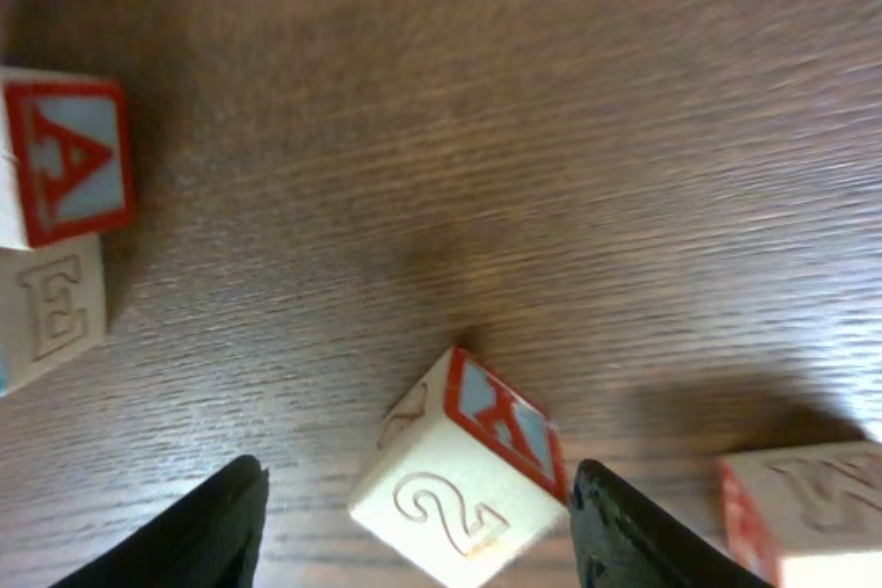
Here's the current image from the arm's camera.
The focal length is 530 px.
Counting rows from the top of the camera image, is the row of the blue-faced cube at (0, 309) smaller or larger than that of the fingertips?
smaller

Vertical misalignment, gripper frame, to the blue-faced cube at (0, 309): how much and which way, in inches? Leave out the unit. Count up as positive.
+1.0

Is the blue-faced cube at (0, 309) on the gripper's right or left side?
left

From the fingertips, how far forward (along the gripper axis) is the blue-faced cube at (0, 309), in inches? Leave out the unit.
0.8

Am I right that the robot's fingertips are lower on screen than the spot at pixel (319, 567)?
no

